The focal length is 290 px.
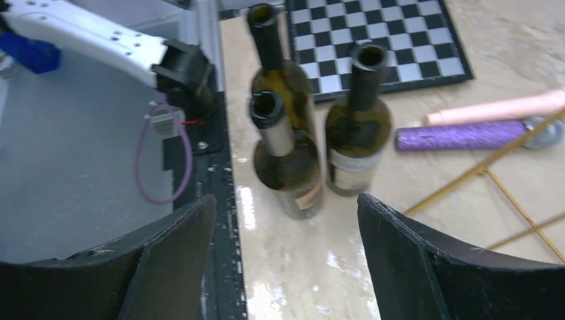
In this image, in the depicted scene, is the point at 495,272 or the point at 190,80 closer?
the point at 495,272

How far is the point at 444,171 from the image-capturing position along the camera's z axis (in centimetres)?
46.5

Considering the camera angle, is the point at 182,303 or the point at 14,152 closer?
the point at 182,303

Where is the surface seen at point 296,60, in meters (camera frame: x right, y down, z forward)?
(0.017, -0.200, 0.557)

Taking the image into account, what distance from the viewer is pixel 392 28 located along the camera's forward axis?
0.554 meters

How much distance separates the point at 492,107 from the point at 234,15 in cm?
56.6

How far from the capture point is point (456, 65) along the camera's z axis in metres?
0.507

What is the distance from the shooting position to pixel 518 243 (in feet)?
1.360

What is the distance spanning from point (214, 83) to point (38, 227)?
0.419 metres

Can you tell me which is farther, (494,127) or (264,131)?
(494,127)

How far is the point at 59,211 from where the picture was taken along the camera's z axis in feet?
1.732

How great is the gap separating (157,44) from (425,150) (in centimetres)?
44.5

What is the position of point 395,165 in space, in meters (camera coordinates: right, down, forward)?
(0.178, 0.002, 0.480)

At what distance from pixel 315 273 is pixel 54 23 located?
0.505m

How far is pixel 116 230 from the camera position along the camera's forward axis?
0.498 metres

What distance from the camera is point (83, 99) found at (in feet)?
2.015

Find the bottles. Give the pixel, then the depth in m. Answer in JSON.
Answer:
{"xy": [290, 161], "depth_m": 0.281}

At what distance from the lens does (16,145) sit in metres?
0.599
